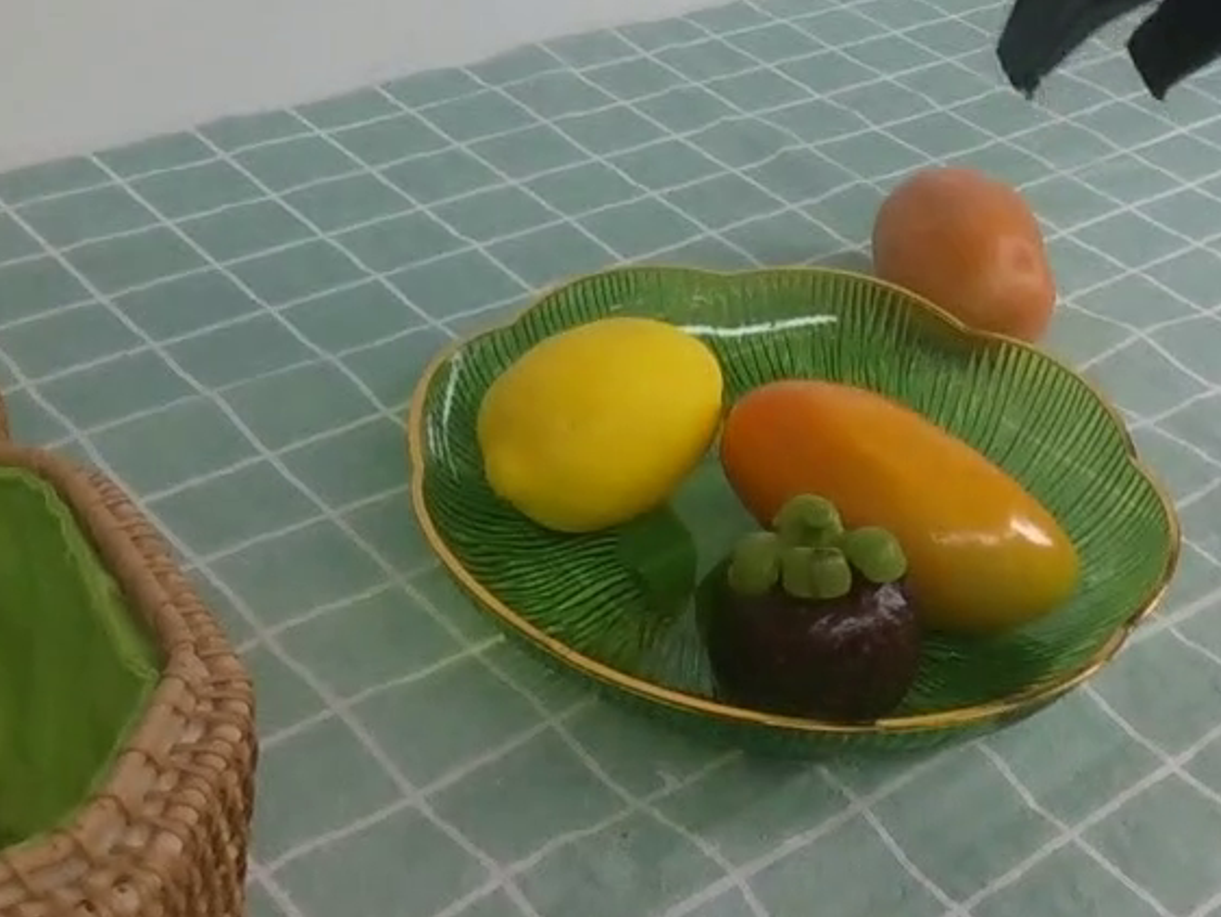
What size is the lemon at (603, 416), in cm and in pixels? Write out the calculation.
Real size ~ 7.6 cm
Edge pixels: (514, 506), (686, 334)
Apparent size = sqrt((686 - 514)**2 + (506 - 334)**2) = 243 px
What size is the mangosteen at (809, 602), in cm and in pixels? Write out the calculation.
Real size ~ 6.0 cm
Edge pixels: (809, 496), (809, 718)
Apparent size = 718 - 496 = 222 px
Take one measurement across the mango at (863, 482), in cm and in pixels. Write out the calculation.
Real size ~ 11.5 cm
Edge pixels: (734, 403), (1061, 605)
Apparent size = sqrt((1061 - 734)**2 + (605 - 403)**2) = 384 px
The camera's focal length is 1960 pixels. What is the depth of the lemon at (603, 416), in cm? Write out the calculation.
Distance = focal length * real size / apparent size = 1960 * 7.6 / 243 = 61.3 cm
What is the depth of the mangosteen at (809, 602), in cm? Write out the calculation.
Distance = focal length * real size / apparent size = 1960 * 6.0 / 222 = 53.0 cm
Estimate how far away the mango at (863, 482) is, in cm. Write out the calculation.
Distance = focal length * real size / apparent size = 1960 * 11.5 / 384 = 58.7 cm
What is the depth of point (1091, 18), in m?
0.649
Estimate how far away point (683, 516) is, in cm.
62.4
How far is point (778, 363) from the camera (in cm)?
67.9
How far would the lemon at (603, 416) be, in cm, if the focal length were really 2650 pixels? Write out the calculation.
Distance = focal length * real size / apparent size = 2650 * 7.6 / 243 = 82.9 cm
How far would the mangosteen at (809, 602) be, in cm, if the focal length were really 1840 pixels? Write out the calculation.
Distance = focal length * real size / apparent size = 1840 * 6.0 / 222 = 49.7 cm
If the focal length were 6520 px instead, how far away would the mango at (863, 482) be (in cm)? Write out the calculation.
Distance = focal length * real size / apparent size = 6520 * 11.5 / 384 = 195.3 cm
